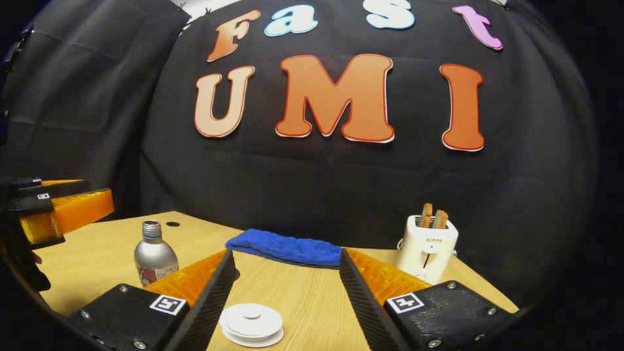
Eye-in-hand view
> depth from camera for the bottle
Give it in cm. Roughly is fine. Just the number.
19
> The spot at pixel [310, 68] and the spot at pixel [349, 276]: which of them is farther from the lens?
spot at pixel [310, 68]
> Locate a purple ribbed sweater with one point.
No purple ribbed sweater in view.
